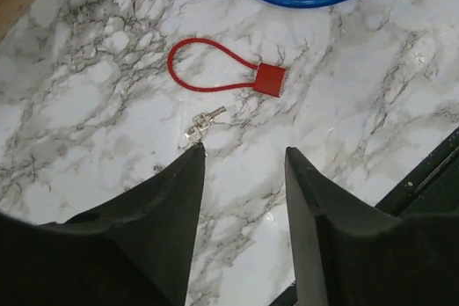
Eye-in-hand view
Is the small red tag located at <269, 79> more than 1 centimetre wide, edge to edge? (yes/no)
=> Yes
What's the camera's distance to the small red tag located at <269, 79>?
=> Approx. 15.2 inches
